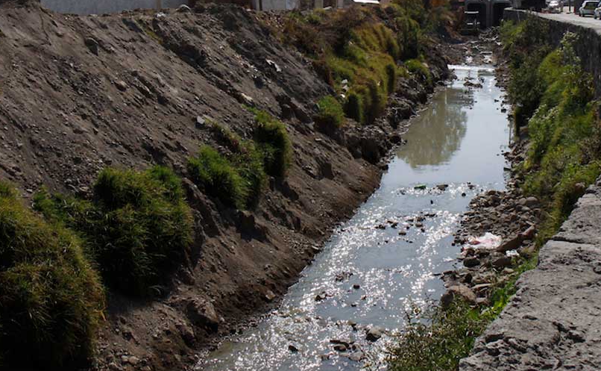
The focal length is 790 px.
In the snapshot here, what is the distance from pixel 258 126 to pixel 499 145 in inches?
335

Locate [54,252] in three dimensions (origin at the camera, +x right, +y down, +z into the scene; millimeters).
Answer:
(-2330, 632, 7723)

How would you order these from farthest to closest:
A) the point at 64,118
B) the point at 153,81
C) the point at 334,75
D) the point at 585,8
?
1. the point at 585,8
2. the point at 334,75
3. the point at 153,81
4. the point at 64,118

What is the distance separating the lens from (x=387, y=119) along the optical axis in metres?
23.1

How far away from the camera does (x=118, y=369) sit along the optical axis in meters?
7.87

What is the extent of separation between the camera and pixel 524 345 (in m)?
3.26

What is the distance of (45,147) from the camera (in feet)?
32.5

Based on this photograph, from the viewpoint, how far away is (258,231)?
461 inches

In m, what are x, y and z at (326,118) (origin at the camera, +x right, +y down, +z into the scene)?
(0.59, -1.52, 17.94)

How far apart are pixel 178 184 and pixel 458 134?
13.5 meters

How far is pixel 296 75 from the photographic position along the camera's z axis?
19926 mm

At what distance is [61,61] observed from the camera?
12.2 metres

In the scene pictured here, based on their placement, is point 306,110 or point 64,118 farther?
point 306,110

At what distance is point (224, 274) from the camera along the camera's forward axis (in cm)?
1022

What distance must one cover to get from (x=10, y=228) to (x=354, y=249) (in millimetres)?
5920

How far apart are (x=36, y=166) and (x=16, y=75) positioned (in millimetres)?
2152

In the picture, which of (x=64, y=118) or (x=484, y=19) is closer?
(x=64, y=118)

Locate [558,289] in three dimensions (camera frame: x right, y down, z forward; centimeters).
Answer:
(122, 49, 370)

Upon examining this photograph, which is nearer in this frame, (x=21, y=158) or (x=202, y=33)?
(x=21, y=158)

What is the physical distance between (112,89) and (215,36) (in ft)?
21.7

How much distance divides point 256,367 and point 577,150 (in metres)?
5.70

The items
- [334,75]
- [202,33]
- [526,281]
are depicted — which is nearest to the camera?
[526,281]

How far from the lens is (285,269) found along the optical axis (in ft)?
37.1
